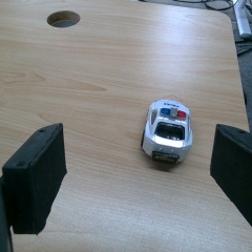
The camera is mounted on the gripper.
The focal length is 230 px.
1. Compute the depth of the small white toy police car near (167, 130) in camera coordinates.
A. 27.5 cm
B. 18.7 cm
B
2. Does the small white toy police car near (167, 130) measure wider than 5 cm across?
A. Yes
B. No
B
